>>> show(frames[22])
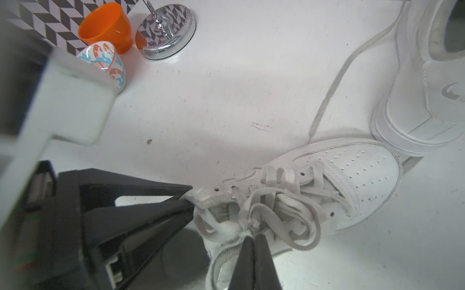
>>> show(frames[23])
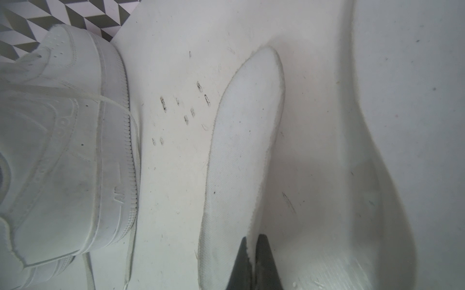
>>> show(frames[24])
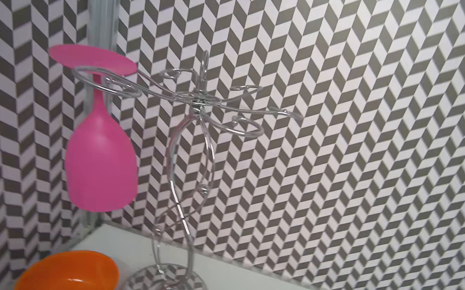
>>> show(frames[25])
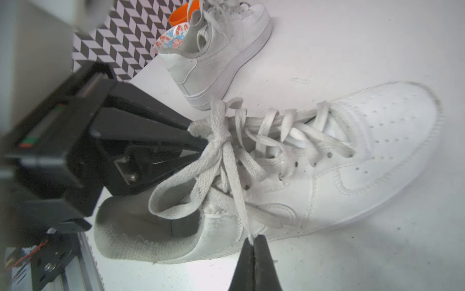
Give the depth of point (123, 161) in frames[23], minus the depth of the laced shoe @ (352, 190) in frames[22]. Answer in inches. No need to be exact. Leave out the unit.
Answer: 1
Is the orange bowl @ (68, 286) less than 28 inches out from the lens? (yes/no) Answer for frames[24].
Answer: yes
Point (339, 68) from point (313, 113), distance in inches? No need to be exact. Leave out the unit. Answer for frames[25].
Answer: 8
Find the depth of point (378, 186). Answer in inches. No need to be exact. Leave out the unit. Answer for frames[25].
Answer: 5
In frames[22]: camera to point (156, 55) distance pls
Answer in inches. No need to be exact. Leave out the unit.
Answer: 14
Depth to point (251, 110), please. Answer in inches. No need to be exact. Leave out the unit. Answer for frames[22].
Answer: 10
